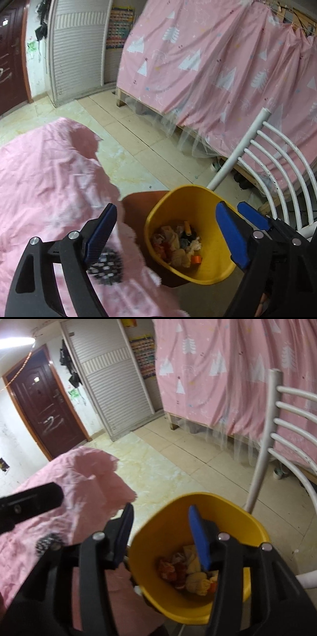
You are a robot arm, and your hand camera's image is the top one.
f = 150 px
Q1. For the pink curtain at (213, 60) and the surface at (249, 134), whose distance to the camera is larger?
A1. Looks like the pink curtain at (213, 60).

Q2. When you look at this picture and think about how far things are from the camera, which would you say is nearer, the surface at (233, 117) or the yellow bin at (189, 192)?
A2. I'd say the yellow bin at (189, 192).

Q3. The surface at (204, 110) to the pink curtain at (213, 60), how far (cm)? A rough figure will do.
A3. Estimated: 41 cm.

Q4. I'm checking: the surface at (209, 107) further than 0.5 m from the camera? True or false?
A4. True

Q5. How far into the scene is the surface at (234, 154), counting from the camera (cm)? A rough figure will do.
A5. It's about 43 cm away.

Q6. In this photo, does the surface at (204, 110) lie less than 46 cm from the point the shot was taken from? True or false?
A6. False

